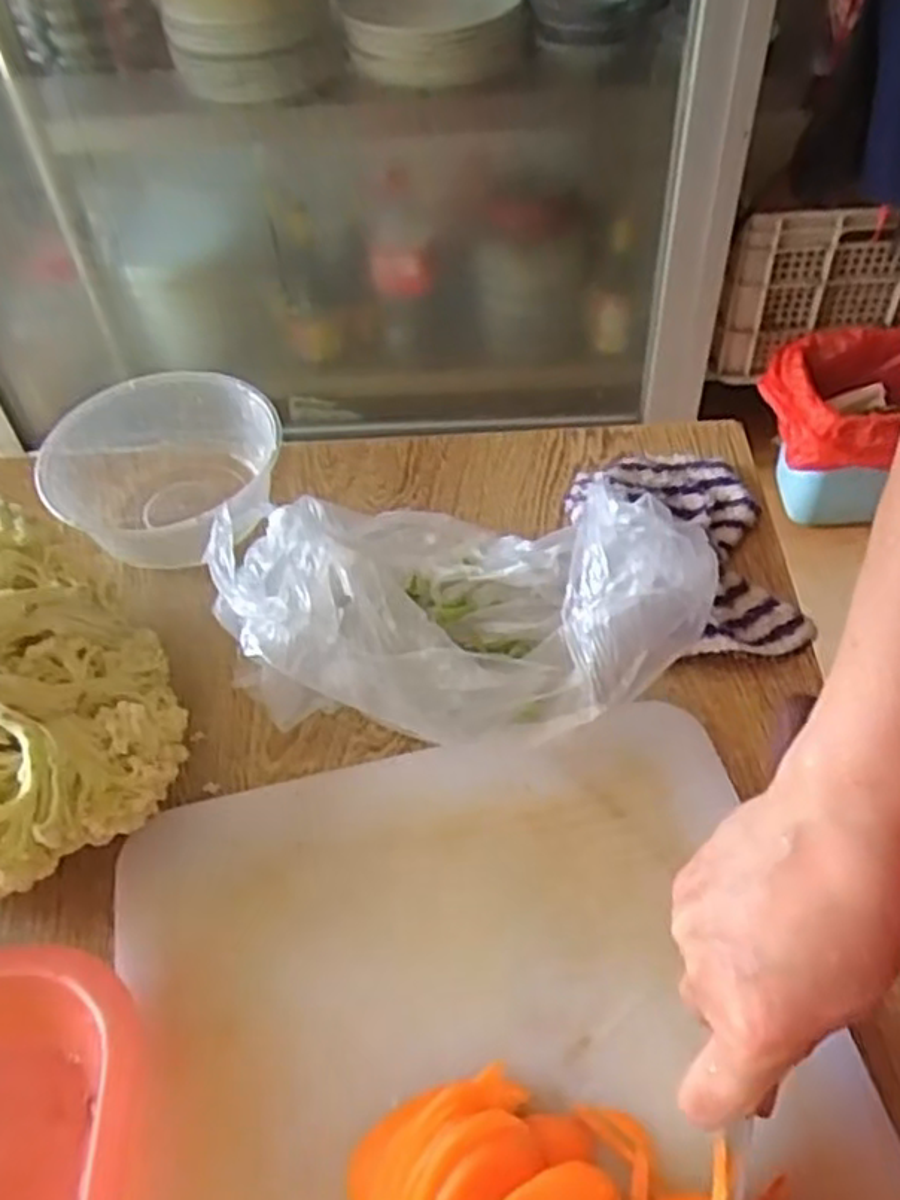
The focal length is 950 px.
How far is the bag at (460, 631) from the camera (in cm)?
49.8
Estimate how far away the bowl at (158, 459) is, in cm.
60.2
